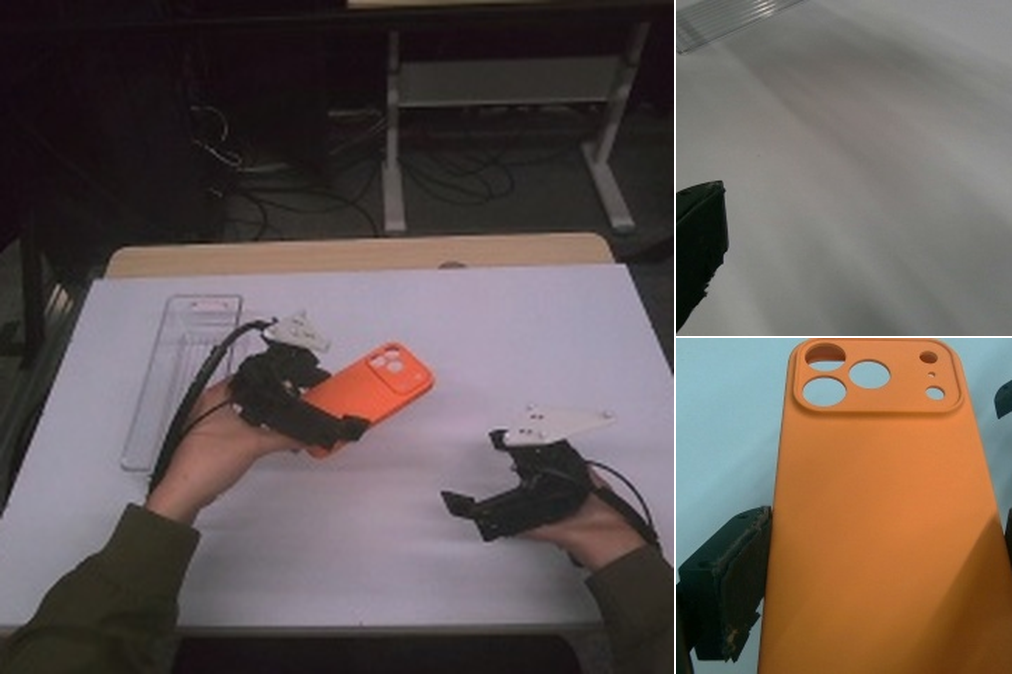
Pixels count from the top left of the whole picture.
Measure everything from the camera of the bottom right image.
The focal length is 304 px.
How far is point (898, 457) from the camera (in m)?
0.09
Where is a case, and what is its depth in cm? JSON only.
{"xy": [881, 491], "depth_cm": 8.7}
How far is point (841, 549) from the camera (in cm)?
8.0
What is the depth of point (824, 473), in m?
0.09
